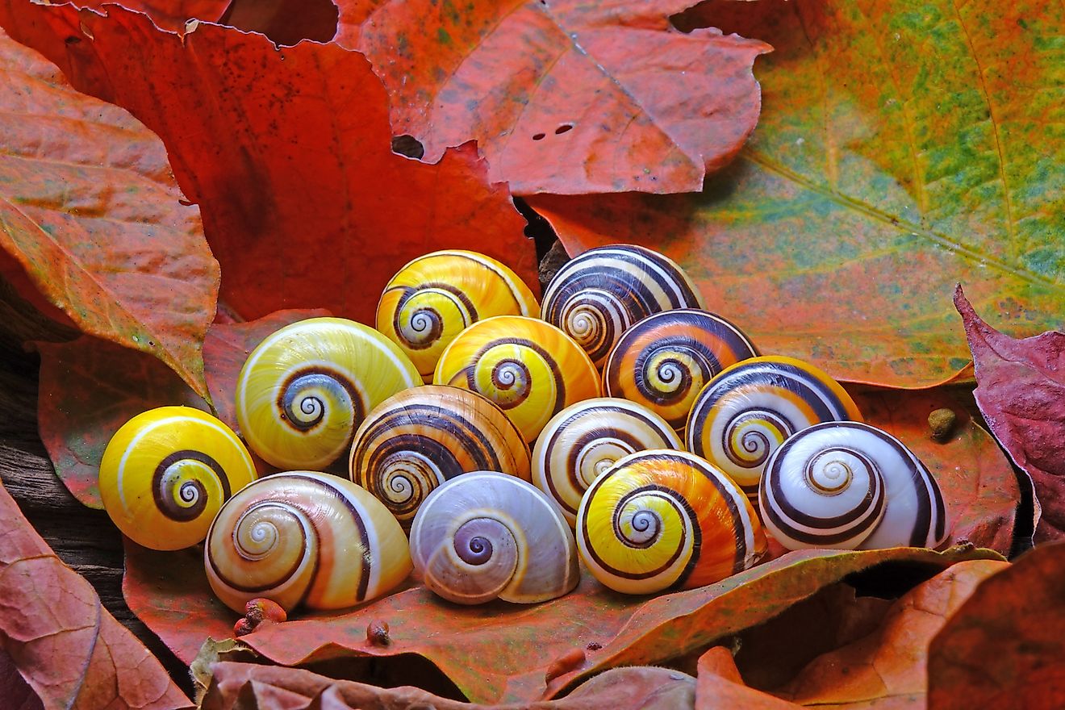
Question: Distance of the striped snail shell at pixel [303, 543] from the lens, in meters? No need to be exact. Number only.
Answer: 0.19

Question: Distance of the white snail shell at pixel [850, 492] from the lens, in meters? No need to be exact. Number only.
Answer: 0.19

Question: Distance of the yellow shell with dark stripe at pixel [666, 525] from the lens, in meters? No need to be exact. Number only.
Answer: 0.19

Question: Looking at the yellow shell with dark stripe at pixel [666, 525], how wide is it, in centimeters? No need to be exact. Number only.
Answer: 2

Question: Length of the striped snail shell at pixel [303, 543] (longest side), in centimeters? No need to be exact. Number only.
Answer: 3

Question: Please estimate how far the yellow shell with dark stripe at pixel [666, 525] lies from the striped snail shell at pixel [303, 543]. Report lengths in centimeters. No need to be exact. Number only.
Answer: 5

